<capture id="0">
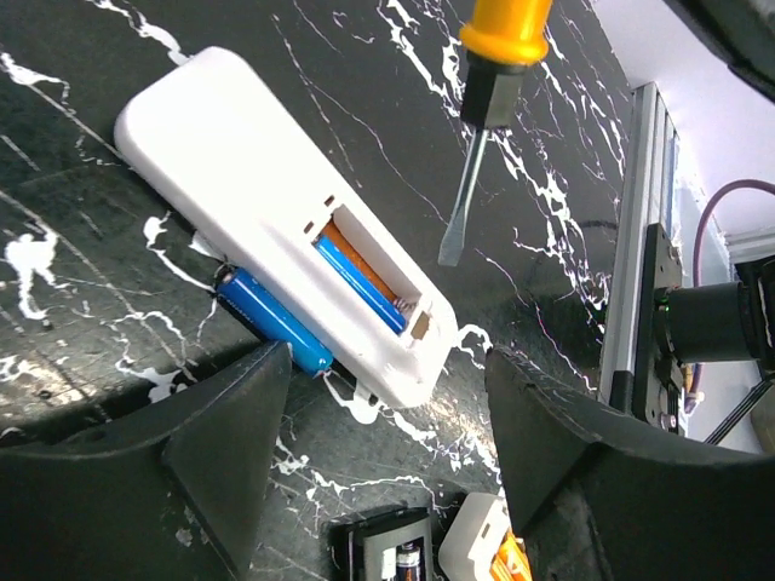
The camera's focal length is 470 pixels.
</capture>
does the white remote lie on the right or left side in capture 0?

left

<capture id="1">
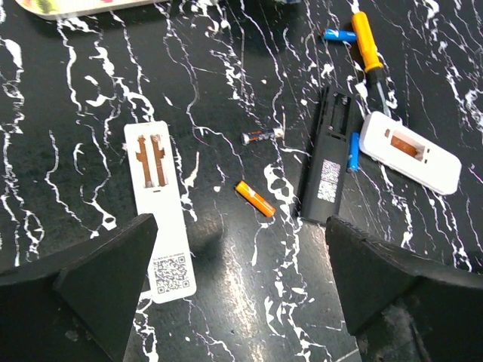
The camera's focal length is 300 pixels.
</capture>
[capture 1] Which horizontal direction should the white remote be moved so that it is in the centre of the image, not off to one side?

left

